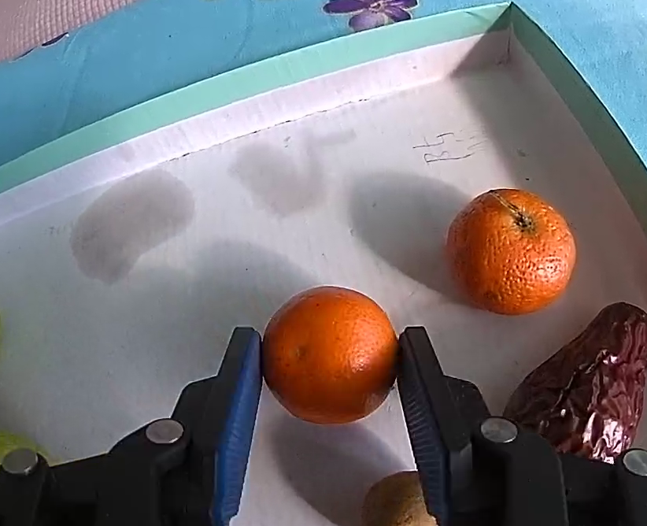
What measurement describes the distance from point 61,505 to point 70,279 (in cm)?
13.7

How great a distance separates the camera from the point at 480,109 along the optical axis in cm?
17.6

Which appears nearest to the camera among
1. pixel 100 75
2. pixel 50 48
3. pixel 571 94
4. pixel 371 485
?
pixel 371 485

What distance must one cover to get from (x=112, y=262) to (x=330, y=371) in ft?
0.38

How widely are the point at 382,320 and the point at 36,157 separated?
0.559 feet

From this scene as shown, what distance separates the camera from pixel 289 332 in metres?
0.11

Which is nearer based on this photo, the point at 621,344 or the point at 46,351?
the point at 621,344

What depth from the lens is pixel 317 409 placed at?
0.369ft

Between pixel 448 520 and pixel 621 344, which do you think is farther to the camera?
pixel 621 344

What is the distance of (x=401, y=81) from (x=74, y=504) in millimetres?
182

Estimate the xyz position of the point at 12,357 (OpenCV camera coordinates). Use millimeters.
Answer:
(-131, 43, 171)

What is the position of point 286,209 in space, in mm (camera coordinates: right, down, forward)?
(-14, -19, 174)

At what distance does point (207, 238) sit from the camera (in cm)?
17.6

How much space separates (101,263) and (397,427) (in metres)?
0.13

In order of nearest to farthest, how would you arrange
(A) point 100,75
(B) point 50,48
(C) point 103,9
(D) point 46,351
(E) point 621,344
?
1. (E) point 621,344
2. (D) point 46,351
3. (A) point 100,75
4. (B) point 50,48
5. (C) point 103,9

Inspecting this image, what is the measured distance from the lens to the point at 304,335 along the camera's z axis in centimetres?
11.2

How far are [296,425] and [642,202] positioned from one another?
0.12m

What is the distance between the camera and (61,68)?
0.27 m

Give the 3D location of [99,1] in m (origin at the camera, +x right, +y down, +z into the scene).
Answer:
(-0.190, -0.214, 0.330)

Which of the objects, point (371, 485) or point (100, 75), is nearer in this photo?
point (371, 485)

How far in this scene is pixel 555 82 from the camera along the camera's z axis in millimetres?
154

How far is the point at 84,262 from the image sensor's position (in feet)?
0.61

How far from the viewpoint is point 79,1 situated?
33.6 cm
